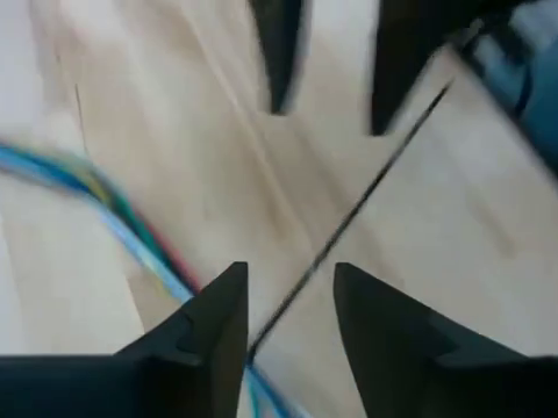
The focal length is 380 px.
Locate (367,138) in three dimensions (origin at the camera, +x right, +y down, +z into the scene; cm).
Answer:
(6.4, -5.1, 27.8)

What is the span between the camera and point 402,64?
0.18 meters

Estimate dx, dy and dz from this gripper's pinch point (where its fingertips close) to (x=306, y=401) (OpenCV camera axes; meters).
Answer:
(0.010, 0.080, 0.086)

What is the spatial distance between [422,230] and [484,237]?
4.9cm

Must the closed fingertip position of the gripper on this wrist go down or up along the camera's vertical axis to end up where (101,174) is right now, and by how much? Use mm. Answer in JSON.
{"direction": "up", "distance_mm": 40}

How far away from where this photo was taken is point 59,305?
18.1 centimetres

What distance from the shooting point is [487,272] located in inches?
10.25

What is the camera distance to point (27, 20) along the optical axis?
23.4 centimetres

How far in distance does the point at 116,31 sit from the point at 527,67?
1.040ft

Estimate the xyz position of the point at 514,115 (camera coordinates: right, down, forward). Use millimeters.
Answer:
(186, -74, 307)

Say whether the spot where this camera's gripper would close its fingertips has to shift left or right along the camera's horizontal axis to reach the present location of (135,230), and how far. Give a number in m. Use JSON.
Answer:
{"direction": "left", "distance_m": 0.084}

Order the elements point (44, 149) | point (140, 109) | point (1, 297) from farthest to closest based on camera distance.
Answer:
1. point (140, 109)
2. point (44, 149)
3. point (1, 297)

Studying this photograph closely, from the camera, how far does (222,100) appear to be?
25.9 cm

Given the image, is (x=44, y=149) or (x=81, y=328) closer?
(x=81, y=328)

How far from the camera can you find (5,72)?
21.9 centimetres

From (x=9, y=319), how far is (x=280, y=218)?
0.499 ft

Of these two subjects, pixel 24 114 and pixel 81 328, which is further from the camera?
pixel 24 114

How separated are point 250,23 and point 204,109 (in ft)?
0.30

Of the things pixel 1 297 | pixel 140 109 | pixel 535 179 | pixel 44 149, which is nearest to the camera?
pixel 1 297

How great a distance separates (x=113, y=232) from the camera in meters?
0.20

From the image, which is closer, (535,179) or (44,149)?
(44,149)

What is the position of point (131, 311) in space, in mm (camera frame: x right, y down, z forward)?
(-76, 53, 189)

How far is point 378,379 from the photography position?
78 mm

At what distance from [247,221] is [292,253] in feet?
0.11

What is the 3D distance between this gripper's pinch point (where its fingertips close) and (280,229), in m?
0.12

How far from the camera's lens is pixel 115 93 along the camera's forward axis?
238mm

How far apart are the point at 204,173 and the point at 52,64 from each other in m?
0.12
